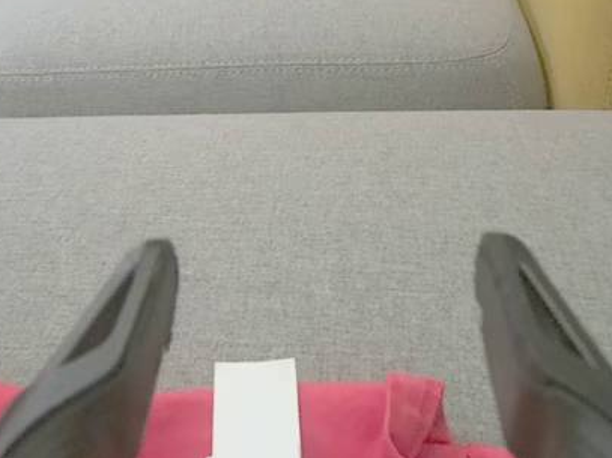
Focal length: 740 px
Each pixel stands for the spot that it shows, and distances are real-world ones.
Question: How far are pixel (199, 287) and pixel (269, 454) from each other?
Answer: Approx. 116 millimetres

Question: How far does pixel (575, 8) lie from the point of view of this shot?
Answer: Approx. 587 millimetres

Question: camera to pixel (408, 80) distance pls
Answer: Approx. 614 millimetres

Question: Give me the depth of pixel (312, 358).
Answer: Approx. 273 millimetres

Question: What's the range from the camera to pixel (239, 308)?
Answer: Approx. 297 millimetres

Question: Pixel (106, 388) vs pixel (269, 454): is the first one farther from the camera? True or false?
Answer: False

